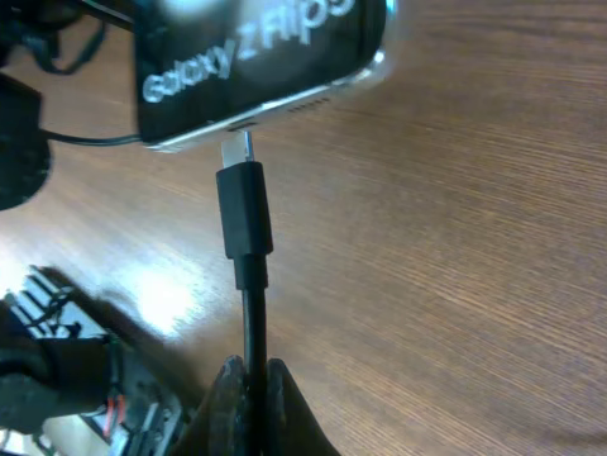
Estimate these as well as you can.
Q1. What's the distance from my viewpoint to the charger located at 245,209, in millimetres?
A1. About 85 mm from the camera.

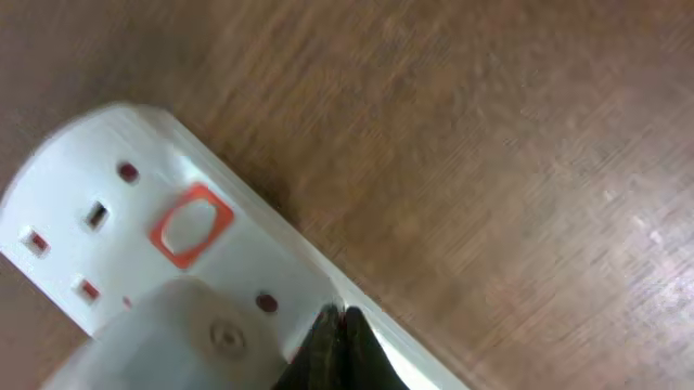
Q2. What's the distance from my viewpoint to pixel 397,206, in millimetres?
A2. About 115 mm from the camera.

